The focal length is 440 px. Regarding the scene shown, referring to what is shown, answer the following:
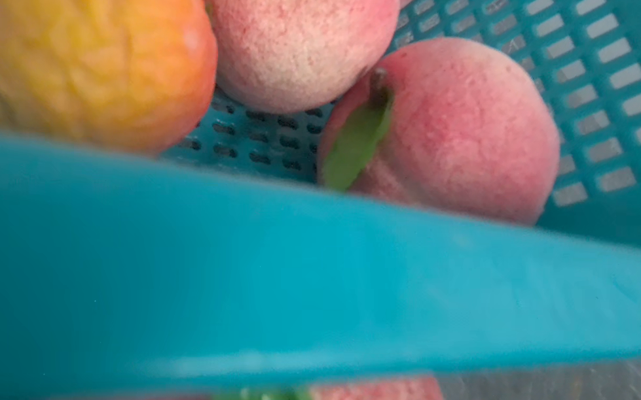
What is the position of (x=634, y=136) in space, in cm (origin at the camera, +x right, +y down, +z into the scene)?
(10.2, -2.0, 17.0)

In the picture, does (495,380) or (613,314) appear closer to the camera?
(613,314)

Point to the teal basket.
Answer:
[222, 290]

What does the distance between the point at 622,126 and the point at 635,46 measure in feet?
0.09

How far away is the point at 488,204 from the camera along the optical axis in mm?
142

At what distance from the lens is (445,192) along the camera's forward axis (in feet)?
0.45

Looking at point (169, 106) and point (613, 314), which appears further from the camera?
point (169, 106)

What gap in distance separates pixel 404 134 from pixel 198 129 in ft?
0.23

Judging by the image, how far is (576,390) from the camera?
0.822 ft

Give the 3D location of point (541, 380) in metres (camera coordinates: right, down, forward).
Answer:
(0.100, 0.079, 0.236)

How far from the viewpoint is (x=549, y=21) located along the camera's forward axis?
19.9 centimetres

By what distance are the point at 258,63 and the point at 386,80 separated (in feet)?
0.15

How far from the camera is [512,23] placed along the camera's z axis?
20.7cm

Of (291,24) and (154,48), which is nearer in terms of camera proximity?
(154,48)

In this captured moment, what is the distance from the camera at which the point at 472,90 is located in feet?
0.45

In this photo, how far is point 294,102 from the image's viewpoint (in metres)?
0.14

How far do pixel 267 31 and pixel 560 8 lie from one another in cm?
13.0

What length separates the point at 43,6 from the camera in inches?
2.81
